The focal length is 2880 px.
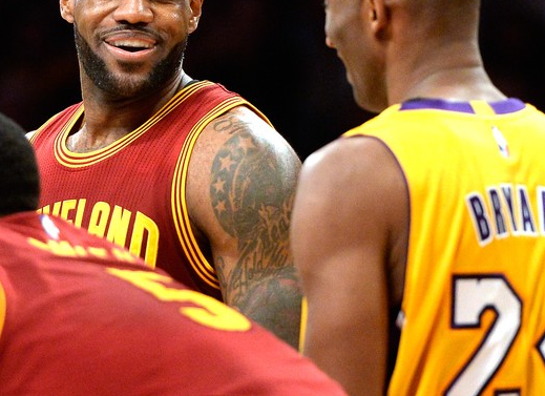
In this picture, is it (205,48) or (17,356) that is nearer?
(17,356)

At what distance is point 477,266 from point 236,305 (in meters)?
2.24

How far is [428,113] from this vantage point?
18.7 feet

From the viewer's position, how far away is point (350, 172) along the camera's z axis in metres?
5.44

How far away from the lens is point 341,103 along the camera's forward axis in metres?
14.5

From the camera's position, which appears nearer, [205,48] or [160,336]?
[160,336]

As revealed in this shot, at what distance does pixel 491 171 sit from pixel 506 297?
277 millimetres

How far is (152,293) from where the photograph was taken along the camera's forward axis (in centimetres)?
518

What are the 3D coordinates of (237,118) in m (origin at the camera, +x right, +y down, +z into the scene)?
(-0.10, -0.23, 8.18)

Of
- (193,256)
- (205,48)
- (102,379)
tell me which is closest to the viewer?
(102,379)

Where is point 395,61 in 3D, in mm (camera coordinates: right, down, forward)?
(253, -281, 5939)

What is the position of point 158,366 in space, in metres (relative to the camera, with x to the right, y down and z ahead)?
(-0.19, 0.29, 4.89)

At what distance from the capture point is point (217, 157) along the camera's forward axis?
7.94 m

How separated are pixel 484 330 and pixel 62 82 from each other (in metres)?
10.1

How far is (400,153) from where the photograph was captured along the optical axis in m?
5.48

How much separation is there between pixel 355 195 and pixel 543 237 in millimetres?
393

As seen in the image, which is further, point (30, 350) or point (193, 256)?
point (193, 256)

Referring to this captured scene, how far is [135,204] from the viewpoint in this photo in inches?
318

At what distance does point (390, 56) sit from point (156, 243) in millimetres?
2108

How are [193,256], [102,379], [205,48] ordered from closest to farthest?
[102,379] → [193,256] → [205,48]

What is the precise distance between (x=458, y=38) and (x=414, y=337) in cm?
81

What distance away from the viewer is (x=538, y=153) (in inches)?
225

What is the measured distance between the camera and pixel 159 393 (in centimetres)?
485
